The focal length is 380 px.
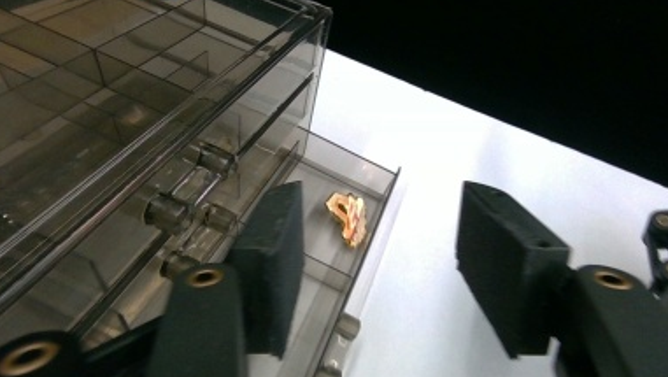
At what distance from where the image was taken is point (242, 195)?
185 mm

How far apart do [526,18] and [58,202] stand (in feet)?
1.82

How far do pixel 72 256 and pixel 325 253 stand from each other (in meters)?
0.14

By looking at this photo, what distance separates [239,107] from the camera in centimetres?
14.0

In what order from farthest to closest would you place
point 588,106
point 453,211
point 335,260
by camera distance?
point 588,106 > point 453,211 > point 335,260

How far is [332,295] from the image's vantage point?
201 mm

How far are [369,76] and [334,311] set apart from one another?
0.23m

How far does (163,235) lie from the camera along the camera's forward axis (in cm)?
12.7

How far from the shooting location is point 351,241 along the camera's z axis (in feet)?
0.72

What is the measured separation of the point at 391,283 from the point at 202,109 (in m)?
0.14

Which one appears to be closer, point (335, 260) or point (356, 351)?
point (356, 351)

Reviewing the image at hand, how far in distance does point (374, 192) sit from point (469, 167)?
3.60 inches

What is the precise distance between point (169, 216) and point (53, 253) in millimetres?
32

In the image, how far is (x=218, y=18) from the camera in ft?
0.66

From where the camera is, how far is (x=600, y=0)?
444mm

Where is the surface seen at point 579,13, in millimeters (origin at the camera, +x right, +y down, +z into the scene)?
(306, -219, 459)

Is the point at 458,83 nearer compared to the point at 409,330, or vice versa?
the point at 409,330

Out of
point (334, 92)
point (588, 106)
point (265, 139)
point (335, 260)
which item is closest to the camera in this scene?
point (265, 139)

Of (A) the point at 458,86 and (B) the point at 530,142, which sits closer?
(B) the point at 530,142

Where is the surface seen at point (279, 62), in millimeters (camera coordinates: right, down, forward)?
(-22, -51, 156)

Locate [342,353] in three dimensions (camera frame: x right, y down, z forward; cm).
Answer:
(0.4, 7.5, 17.2)

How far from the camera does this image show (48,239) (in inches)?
3.37

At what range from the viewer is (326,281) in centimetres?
20.4
